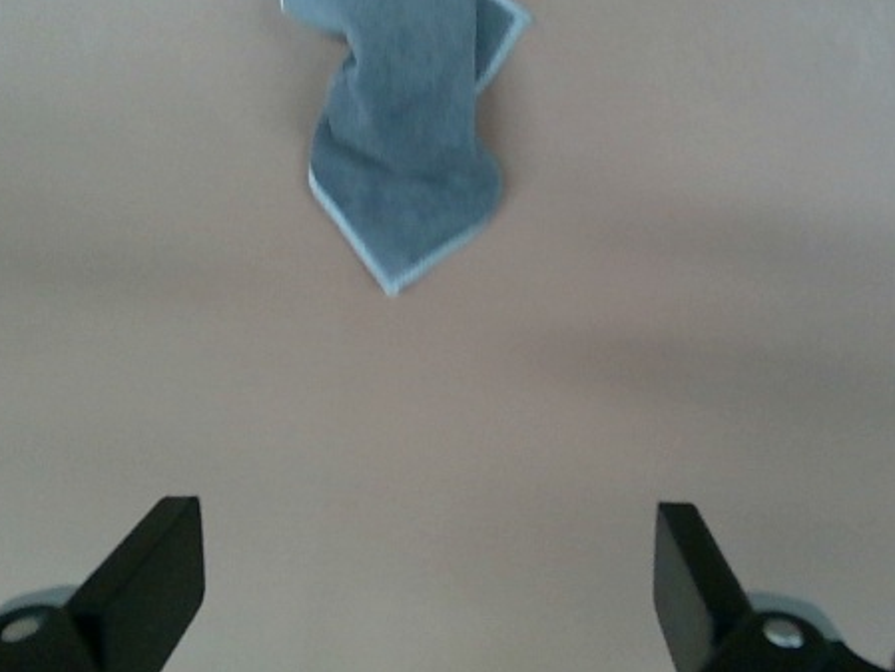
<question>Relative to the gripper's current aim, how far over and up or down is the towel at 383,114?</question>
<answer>4.1 centimetres to the left / 9.5 centimetres up</answer>
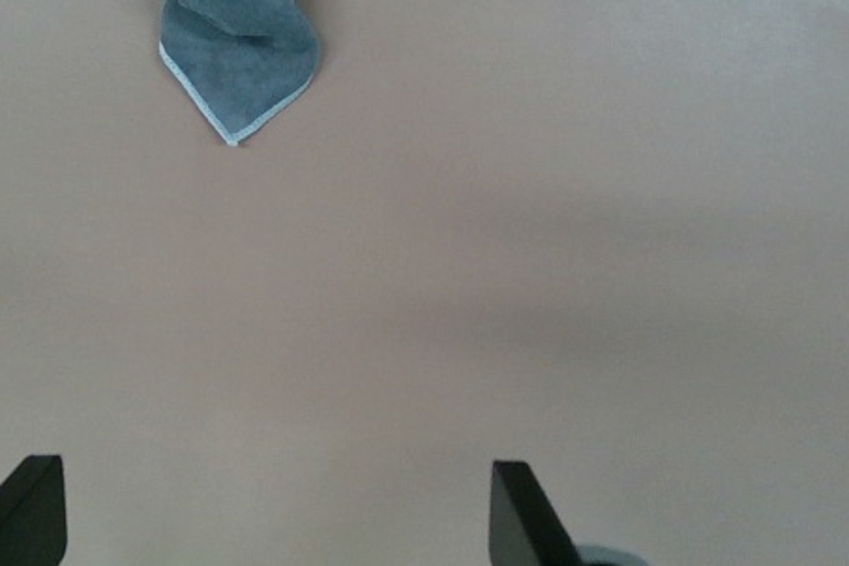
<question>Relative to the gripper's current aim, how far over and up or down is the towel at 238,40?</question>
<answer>5.6 centimetres to the left / 14.3 centimetres up</answer>
